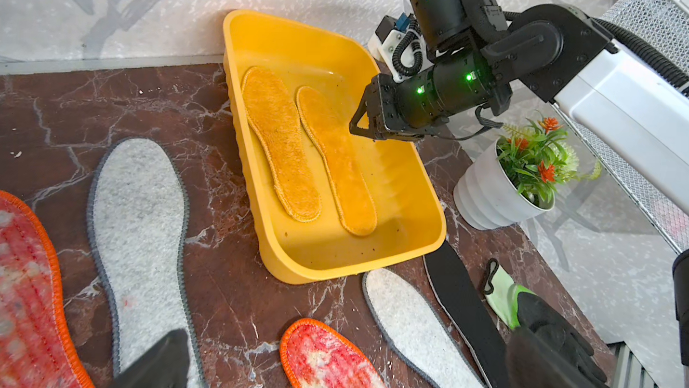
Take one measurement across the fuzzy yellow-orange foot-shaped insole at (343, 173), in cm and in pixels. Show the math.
Actual size ≈ 23.7 cm
Opposite edges: (309, 86), (367, 234)
Size in pixels = √((367 - 309)² + (234 - 86)²) = 159 px
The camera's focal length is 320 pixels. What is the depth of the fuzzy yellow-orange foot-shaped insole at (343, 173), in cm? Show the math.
Distance from the camera = focal length × actual size / size in pixels = 320 × 23.7 / 159 = 47.7 cm
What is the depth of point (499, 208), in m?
0.51
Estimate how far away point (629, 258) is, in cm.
58.3
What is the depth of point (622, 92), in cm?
24.7
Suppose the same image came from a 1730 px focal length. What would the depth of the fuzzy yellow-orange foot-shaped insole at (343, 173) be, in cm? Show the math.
Distance from the camera = focal length × actual size / size in pixels = 1730 × 23.7 / 159 = 257.9 cm
